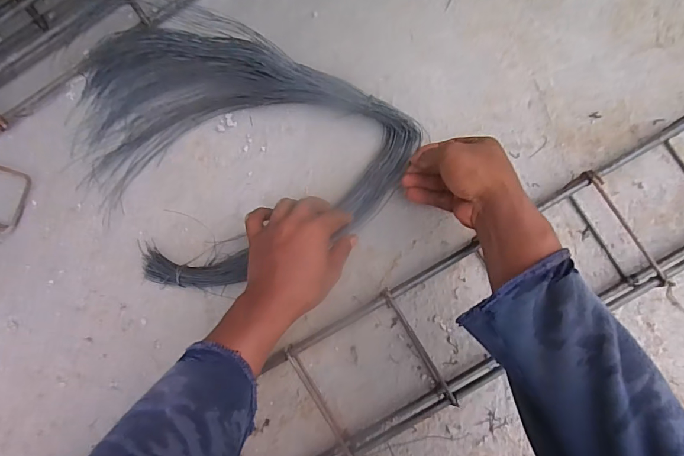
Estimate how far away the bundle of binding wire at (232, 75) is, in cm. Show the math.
Opposite edges: (83, 138), (423, 138)
Actual size ≈ 44.1 cm
Apparent size = 423 − 83 = 340 px
Focal length ≈ 410 px
Depth = focal length × actual size ÷ apparent size = 410 × 44.1 ÷ 340 = 53.2 cm
